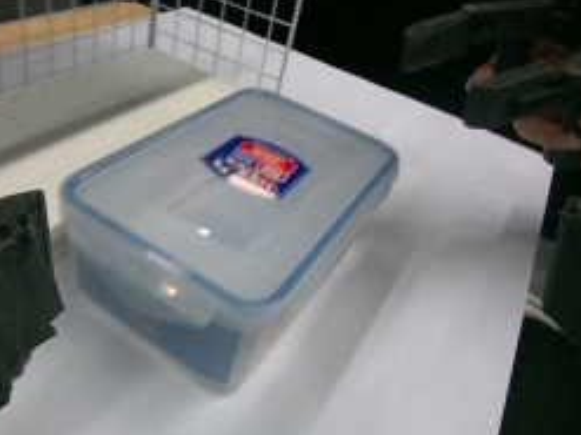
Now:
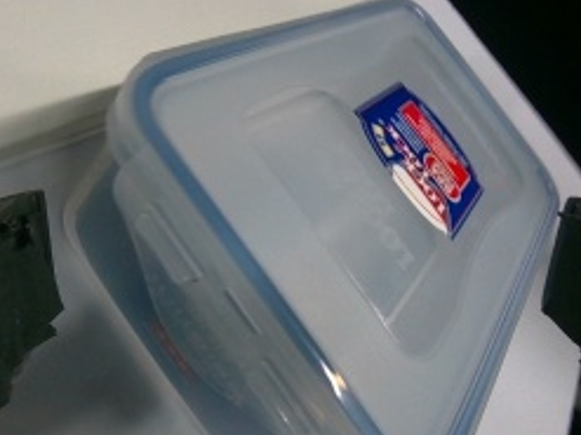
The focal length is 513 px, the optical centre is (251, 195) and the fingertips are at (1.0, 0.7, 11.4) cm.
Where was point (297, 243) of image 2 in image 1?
[163, 224]
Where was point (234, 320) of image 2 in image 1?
[141, 271]
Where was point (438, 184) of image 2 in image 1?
[267, 176]
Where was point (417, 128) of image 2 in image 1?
[250, 153]
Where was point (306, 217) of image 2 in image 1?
[170, 213]
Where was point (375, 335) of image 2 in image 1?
[218, 252]
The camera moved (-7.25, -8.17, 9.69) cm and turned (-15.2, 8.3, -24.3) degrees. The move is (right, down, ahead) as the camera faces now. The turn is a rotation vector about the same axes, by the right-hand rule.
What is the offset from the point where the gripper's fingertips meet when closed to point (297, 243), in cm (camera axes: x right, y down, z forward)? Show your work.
Match in image 1: (163, 224)
Lens distortion: small
With the camera's turn undone = (163, 224) rotated by (15.2, -8.3, 24.3) degrees = (107, 30)
Disparity in y = 30 - 243 = -213 px
Pixels from centre = 30 - 195 = -165 px
Depth = (focal length × move down - pixels from centre × move ahead) / disparity = (513 × (-8.17) - (-165) × 9.69) / (-213) = (-4191.21 - (-1598.85)) / (-213) = -2592.36 / (-213) = 12.2 cm
Right of the camera = (x - centre x) × depth / focal length = (297 - 251) × 12.2 / 513 = 1.1 cm
Down from the camera = (y - centre y) × depth / focal length = (243 - 195) × 12.2 / 513 = 1.1 cm
Offset = (right, down, depth) - fingertips = (1.1, 1.1, 12.2) - (1.0, 0.7, 11.4) = (0.1, 0.4, 0.8) cm
Would the fingertips close on that exact spot? maybe
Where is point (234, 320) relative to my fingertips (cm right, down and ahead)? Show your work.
Match in image 1: (141, 271)
Lens distortion: small
With the camera's turn undone = (141, 271) rotated by (15.2, -8.3, 24.3) degrees = (67, 67)
Disparity in y = 67 - 320 = -253 px
Pixels from centre = 67 - 195 = -128 px
Depth = (focal length × move down - pixels from centre × move ahead) / disparity = (513 × (-8.17) - (-128) × 9.69) / (-253) = (-4191.21 - (-1240.32)) / (-253) = -2950.89 / (-253) = 11.7 cm
Right of the camera = (x - centre x) × depth / focal length = (234 - 251) × 11.7 / 513 = -0.4 cm
Down from the camera = (y - centre y) × depth / focal length = (320 - 195) × 11.7 / 513 = 2.9 cm
Offset = (right, down, depth) - fingertips = (-0.4, 2.9, 11.7) - (1.0, 0.7, 11.4) = (-1.4, 2.2, 0.3) cm
Would the fingertips close on that exact spot? no
